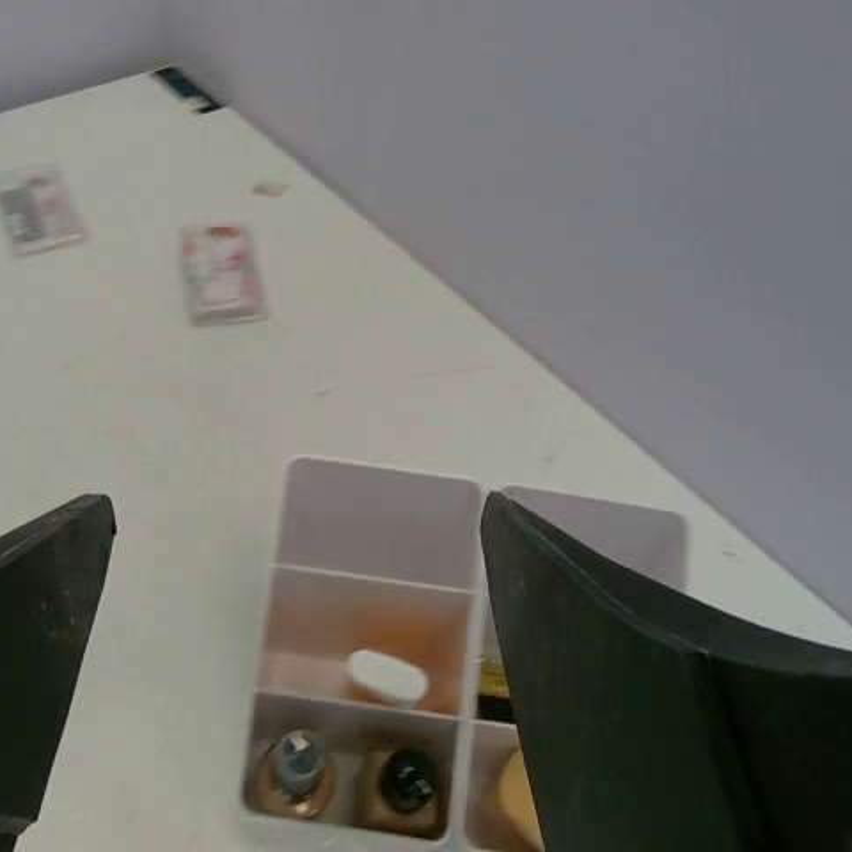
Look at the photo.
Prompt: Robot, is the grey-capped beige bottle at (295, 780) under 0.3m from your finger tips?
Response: Yep

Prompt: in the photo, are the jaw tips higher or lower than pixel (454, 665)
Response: Higher

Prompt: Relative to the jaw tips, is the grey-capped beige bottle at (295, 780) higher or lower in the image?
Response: Lower

